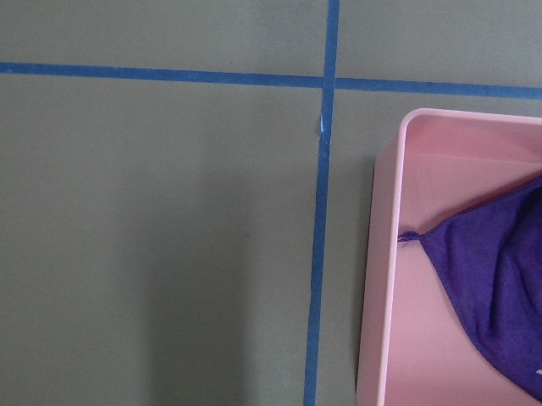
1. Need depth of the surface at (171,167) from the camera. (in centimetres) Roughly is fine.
35 cm.
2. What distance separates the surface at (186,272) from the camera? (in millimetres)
347 mm.
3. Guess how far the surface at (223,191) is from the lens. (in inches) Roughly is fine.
14 in.
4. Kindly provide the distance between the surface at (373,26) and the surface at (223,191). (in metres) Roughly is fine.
0.20 m.
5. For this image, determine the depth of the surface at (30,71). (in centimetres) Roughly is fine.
36 cm.
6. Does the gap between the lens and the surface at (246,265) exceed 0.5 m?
No.
